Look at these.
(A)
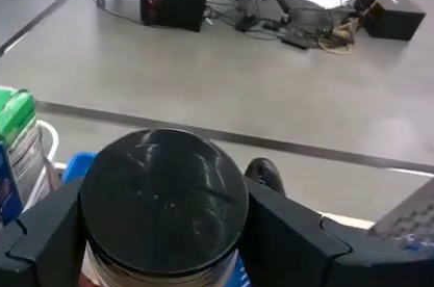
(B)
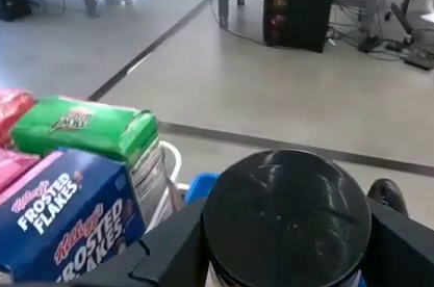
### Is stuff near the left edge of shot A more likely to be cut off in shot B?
no

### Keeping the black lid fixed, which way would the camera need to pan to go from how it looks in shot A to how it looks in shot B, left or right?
left

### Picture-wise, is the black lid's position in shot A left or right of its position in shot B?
left

